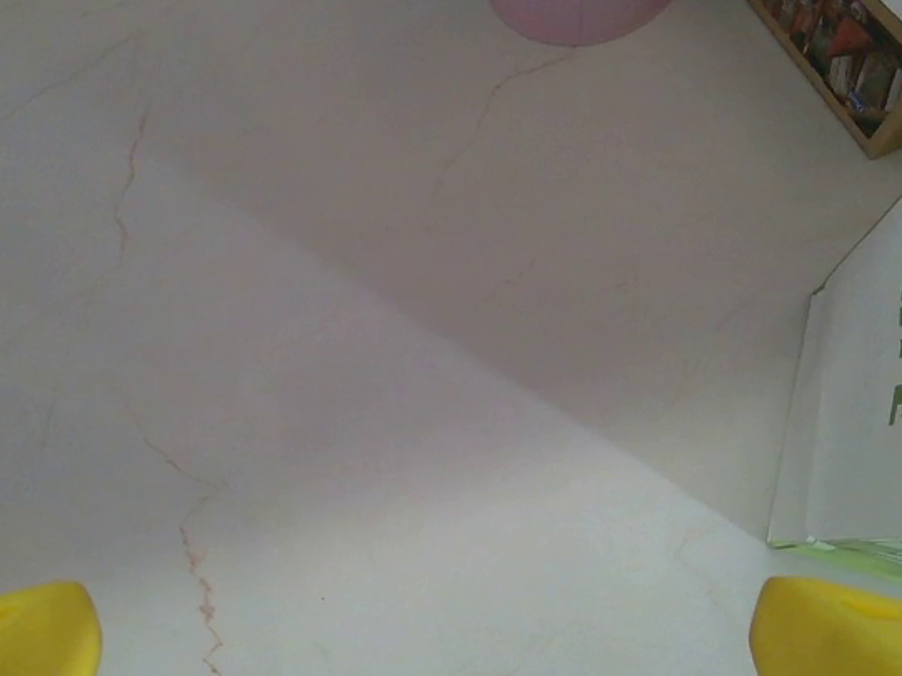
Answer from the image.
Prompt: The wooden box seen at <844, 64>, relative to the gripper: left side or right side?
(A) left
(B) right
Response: (B) right

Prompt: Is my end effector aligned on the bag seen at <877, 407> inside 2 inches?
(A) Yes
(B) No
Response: (B) No

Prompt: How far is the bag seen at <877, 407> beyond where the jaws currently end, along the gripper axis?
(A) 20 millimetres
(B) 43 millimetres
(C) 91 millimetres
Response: (C) 91 millimetres

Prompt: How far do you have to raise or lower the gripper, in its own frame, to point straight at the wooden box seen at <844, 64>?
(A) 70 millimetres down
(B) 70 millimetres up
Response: (B) 70 millimetres up

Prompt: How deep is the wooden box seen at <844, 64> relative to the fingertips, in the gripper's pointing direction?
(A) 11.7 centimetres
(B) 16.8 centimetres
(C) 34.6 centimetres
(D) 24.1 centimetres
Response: (D) 24.1 centimetres

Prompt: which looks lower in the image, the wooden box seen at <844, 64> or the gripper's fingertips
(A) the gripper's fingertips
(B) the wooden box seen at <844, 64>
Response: (A) the gripper's fingertips

